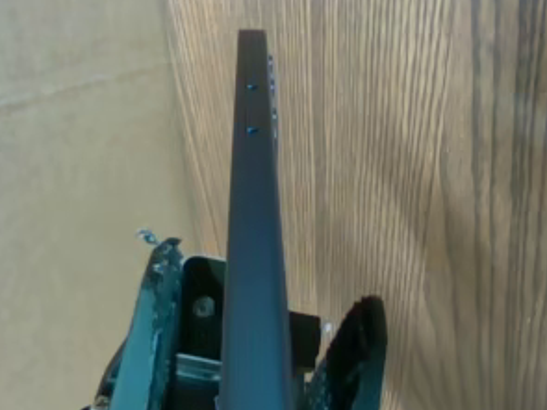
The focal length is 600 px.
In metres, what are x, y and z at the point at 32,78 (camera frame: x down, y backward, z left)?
(-0.086, -0.420, 0.166)

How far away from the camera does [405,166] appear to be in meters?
0.327

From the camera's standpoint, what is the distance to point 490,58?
0.264 metres

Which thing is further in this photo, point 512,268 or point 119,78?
point 119,78

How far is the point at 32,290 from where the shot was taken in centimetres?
48.0

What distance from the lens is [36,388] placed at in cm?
51.8

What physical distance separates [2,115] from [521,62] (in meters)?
0.332

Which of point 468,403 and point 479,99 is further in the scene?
point 468,403

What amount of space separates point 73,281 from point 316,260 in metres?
0.213

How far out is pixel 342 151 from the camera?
362 mm

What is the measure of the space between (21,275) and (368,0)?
0.334 metres

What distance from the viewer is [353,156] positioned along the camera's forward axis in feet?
1.169

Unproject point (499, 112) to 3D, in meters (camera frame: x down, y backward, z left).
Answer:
(-0.041, -0.269, -0.100)

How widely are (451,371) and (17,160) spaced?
0.329 meters

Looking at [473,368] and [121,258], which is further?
[121,258]

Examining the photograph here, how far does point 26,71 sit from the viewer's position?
0.416 meters

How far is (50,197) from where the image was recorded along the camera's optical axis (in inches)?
18.17

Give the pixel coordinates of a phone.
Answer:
(253, 193)
